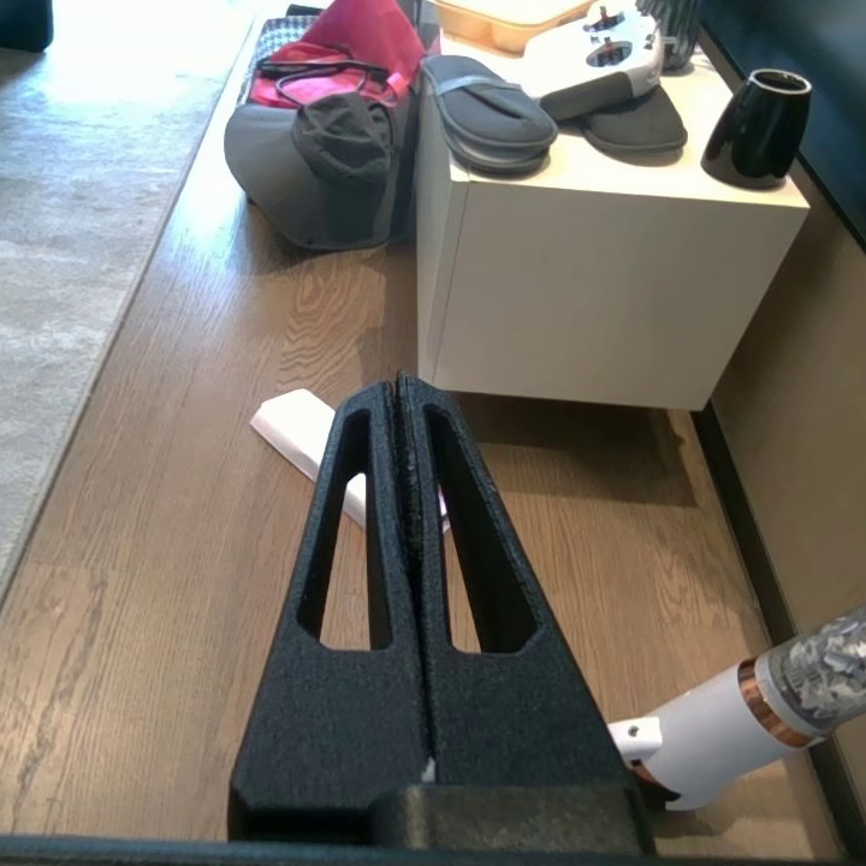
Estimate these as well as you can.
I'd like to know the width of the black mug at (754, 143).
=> The real width of the black mug at (754, 143) is roughly 85 millimeters.
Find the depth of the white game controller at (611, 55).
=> The distance from the camera to the white game controller at (611, 55) is 873 millimeters.
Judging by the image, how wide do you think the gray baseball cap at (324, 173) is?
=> The width across the gray baseball cap at (324, 173) works out to 287 millimeters.
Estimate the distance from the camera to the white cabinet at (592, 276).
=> From the lens, the white cabinet at (592, 276) is about 879 millimeters away.
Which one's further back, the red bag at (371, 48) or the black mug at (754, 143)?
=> Ranking the red bag at (371, 48) and the black mug at (754, 143) by depth, the farther comes out as the red bag.
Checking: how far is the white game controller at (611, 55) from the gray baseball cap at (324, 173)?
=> The vector from the white game controller at (611, 55) to the gray baseball cap at (324, 173) has a length of 541 millimeters.
